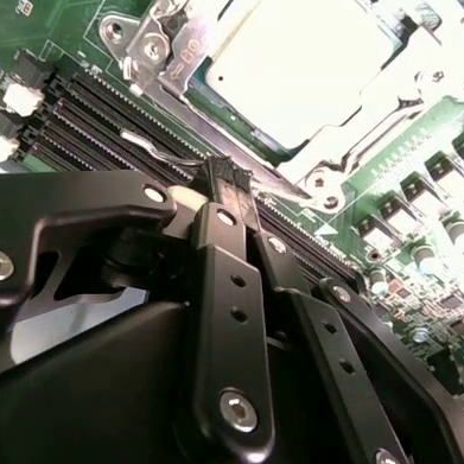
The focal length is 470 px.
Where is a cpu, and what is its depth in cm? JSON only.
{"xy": [304, 57], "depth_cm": 13.7}
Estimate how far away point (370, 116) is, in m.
0.15
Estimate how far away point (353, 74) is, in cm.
13.9
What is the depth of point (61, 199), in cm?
9.6
